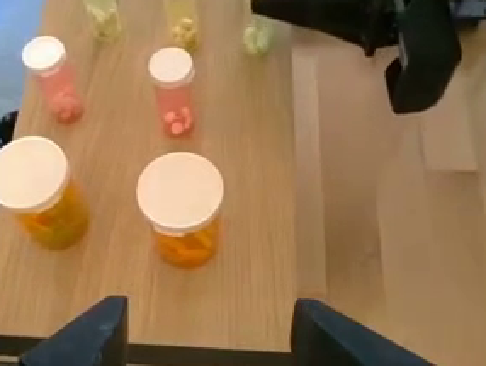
### Reply with right or left: which side of the small pink medicine bottle seen at x=43, y=53 is the white cap seen at x=179, y=188 on in the image?
Right.

### Is the width of the white cap seen at x=179, y=188 shorter than 10 cm? (Y/N)
Y.

### Which way, up or down in the image, would the white cap seen at x=179, y=188 have to slide to end up at the small pink medicine bottle seen at x=43, y=53?
Up.

